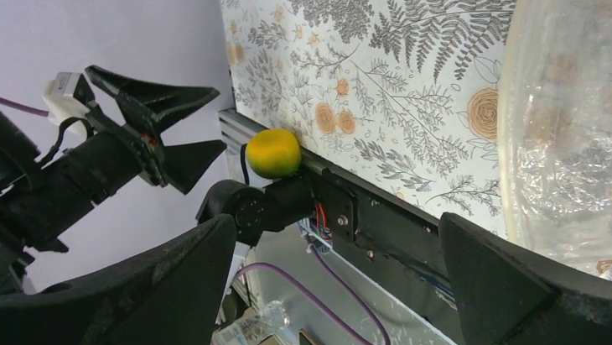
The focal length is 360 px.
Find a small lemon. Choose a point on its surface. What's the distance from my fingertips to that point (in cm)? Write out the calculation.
Where the fingertips would meet: pixel (336, 222), depth ≈ 14.9 cm
Small lemon: pixel (272, 146), depth ≈ 47.7 cm
Forward = object depth - fingertip depth = 47.7 - 14.9 = 32.8 cm
Right of the fingertips ≈ -8.7 cm
Down from the fingertips ≈ -5.9 cm
Total distance = √(forward² + right² + down²) = √(32.8² + (-8.7)² + (-5.9)²) = 34.4 cm
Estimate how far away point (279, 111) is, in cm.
52.5
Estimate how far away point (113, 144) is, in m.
0.360
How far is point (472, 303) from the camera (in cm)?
11.6
